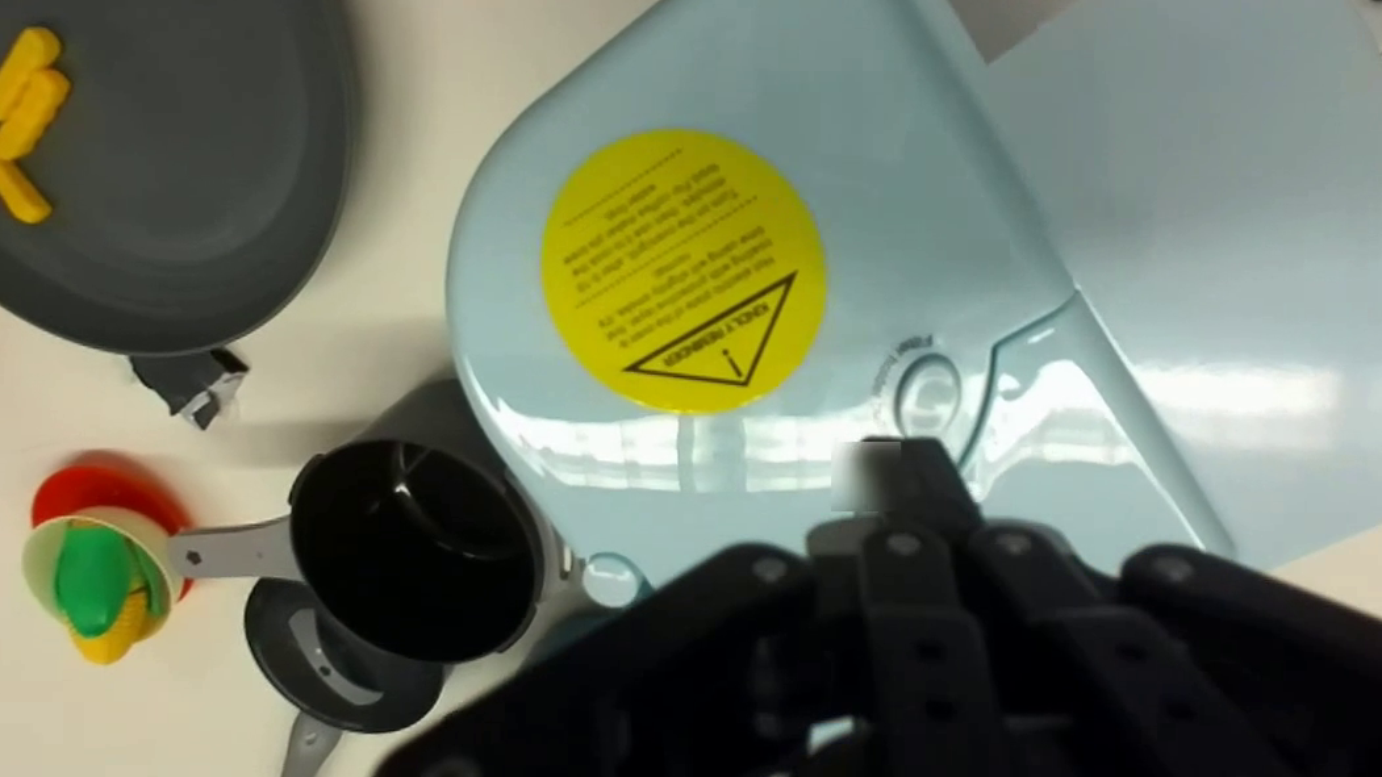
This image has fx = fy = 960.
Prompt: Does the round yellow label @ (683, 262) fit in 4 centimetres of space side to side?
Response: no

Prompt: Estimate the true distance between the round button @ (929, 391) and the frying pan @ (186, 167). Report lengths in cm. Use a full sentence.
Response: The frying pan @ (186, 167) lies at a distance from the round button @ (929, 391) of about 39.2 centimetres.

